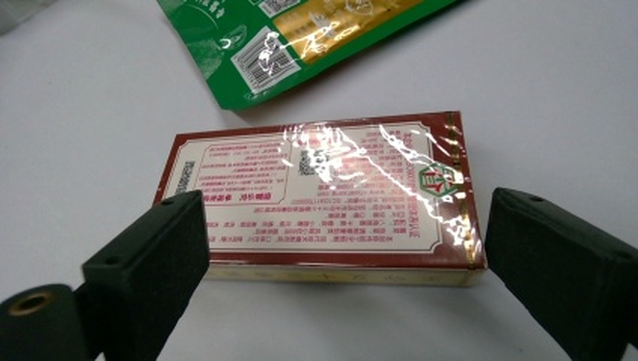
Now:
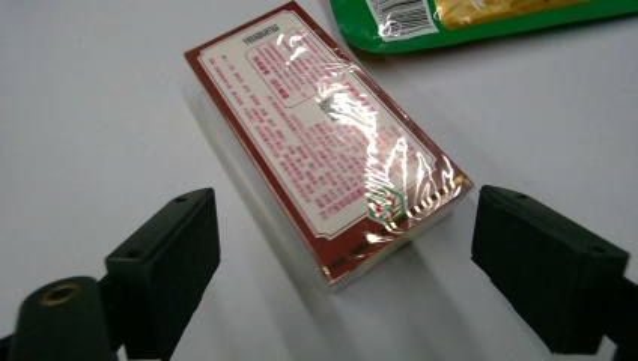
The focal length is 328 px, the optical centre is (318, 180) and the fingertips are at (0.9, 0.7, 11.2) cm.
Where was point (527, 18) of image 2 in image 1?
[376, 31]
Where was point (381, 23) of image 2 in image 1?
[249, 78]
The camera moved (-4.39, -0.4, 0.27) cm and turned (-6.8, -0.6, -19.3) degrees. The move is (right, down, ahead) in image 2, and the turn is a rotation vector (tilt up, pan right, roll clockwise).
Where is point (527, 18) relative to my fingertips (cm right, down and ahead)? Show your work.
Same point in image 1: (376, 31)
Lens distortion: small
Without the rotation = (376, 31) rotated by (6.8, 0.6, 19.3) degrees = (439, 12)
Parallax in x = 439 - 527 = -88 px
Pixels from centre = 439 - 318 = 121 px
Depth = (focal length × move right - pixels from centre × move ahead) / parallax = (328 × (-4.39) - 121 × 0.27) / (-88) = (-1439.92 - 32.67) / (-88) = -1472.59 / (-88) = 16.7 cm
Right of the camera ≈ 10.8 cm
Down from the camera ≈ -8.3 cm
From the fingertips = (right, down, depth) - fingertips = (10.8, -8.3, 16.7) - (0.9, 0.7, 11.2) = (9.9, -9.0, 5.5) cm
Between the fingers? no
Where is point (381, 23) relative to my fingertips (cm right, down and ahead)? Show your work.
Same point in image 1: (249, 78)
Lens distortion: small
Without the rotation = (249, 78) rotated by (6.8, 0.6, 19.3) degrees = (295, 17)
Parallax in x = 295 - 381 = -86 px
Pixels from centre = 295 - 318 = -23 px
Depth = (focal length × move right - pixels from centre × move ahead) / parallax = (328 × (-4.39) - (-23) × 0.27) / (-86) = (-1439.92 - (-6.21)) / (-86) = -1433.71 / (-86) = 16.7 cm
Right of the camera = (x - centre x) × depth / focal length = (381 - 318) × 16.7 / 328 = 3.2 cm
Down from the camera = (y - centre y) × depth / focal length = (23 - 180) × 16.7 / 328 = -8.0 cm
From the fingertips = (right, down, depth) - fingertips = (3.2, -8.0, 16.7) - (0.9, 0.7, 11.2) = (2.3, -8.7, 5.5) cm
Between the fingers? no
